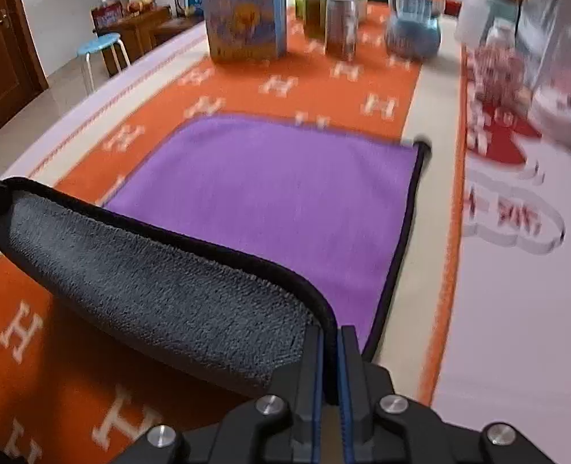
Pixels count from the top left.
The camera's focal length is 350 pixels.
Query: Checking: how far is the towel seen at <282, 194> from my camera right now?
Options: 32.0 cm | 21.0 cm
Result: 32.0 cm
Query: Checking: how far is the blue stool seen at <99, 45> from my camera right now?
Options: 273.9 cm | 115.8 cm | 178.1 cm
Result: 178.1 cm
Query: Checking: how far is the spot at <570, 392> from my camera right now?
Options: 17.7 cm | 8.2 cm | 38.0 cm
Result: 17.7 cm
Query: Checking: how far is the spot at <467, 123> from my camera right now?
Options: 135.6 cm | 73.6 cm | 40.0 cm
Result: 40.0 cm
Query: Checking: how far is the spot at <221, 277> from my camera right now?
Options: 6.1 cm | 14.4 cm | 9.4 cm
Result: 14.4 cm
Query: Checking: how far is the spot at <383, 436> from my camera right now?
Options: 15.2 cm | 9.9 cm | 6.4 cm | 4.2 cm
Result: 6.4 cm
